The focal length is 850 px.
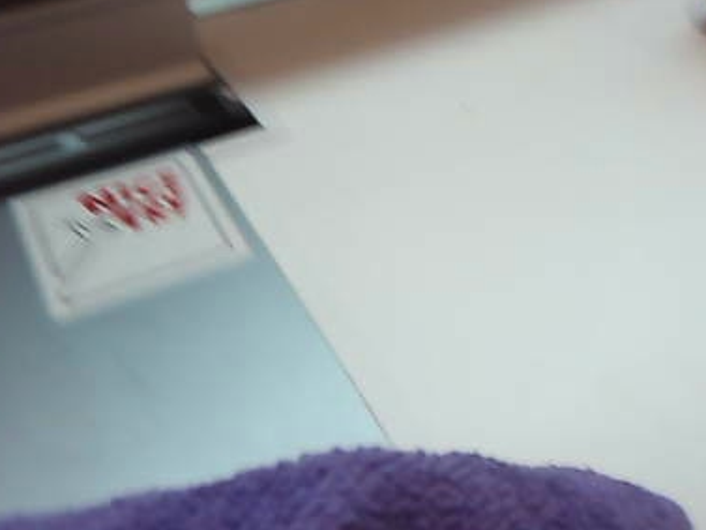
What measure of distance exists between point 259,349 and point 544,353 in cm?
12.7

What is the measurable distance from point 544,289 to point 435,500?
300 millimetres

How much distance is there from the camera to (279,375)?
352 millimetres

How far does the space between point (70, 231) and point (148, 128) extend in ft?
0.38

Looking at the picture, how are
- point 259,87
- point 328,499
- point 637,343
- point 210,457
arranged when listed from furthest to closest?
point 259,87, point 637,343, point 210,457, point 328,499

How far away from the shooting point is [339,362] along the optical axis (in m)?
0.36

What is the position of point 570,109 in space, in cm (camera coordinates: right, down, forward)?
(13.5, -9.7, 51.7)

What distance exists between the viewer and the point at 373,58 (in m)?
0.56

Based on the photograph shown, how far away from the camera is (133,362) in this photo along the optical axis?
359 mm

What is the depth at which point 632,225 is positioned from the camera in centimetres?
44.1

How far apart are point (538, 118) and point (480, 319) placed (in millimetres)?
169

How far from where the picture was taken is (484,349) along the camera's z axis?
1.261 ft

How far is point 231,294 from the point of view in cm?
38.5

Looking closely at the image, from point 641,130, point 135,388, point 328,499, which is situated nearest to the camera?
point 328,499

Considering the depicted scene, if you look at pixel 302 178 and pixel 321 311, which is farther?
pixel 302 178

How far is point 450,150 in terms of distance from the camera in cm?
49.0

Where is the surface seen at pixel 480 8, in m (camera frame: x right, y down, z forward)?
(0.093, -0.187, 0.609)

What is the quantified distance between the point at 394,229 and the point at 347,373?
0.11 m

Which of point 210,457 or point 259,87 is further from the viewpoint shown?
point 259,87

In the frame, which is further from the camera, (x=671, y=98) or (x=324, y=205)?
(x=671, y=98)

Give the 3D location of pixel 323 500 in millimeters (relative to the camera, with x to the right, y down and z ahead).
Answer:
(-4, 32, 116)

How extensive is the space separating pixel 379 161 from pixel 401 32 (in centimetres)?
14.7

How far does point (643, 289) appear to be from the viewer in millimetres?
407
